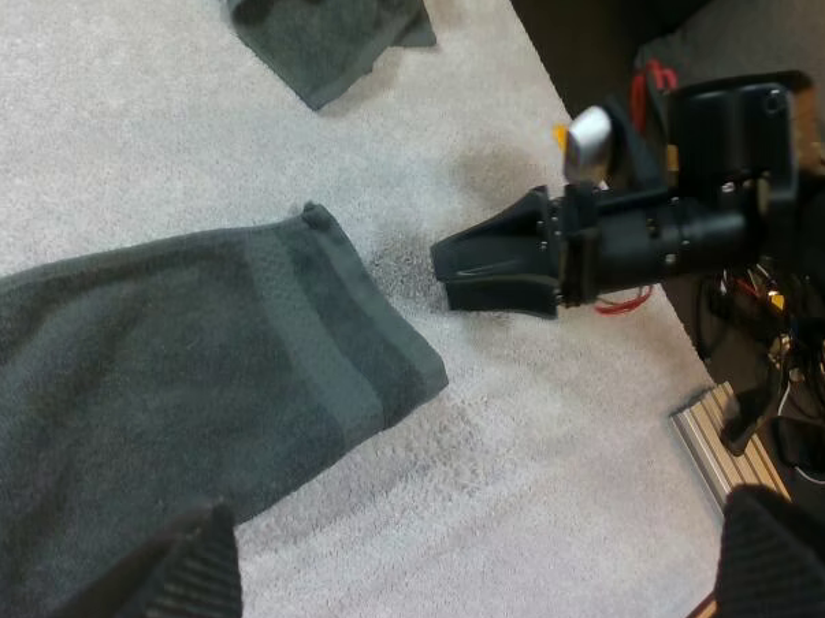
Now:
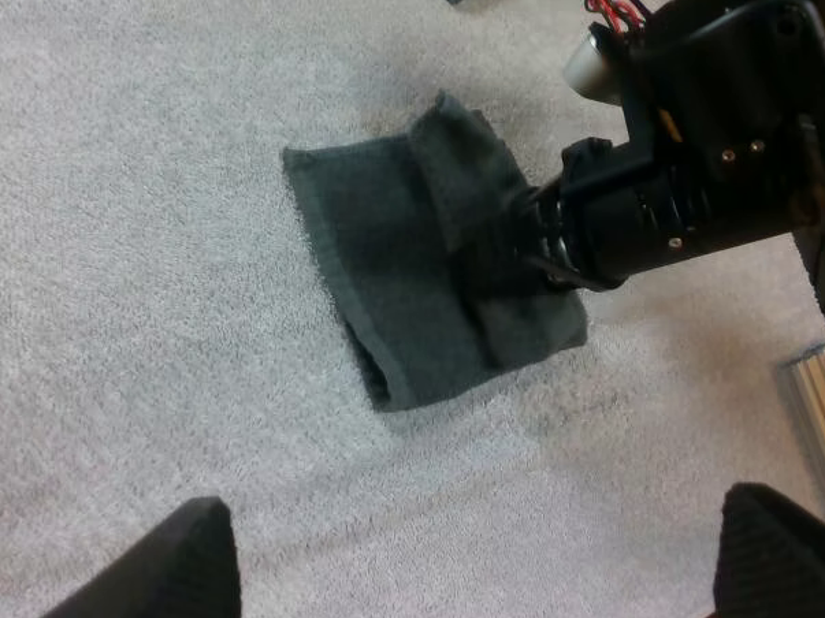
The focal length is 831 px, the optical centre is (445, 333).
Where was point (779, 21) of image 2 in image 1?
moved
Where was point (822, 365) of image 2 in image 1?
[707, 410]
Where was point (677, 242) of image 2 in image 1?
moved
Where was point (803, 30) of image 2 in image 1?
moved
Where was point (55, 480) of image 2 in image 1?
out of view
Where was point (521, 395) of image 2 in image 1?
[423, 480]
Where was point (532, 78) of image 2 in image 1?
[400, 172]
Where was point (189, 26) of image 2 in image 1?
[49, 159]
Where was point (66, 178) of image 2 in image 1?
out of view
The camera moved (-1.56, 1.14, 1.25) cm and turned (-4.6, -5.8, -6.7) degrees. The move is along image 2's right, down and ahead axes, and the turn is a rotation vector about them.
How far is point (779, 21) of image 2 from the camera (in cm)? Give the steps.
Match in image 1: it moved, so can't triangulate
Depth by eye ≈ 29.8 cm
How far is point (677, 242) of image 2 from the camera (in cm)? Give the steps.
Match in image 1: it moved, so can't triangulate
Depth by eye ≈ 36.3 cm
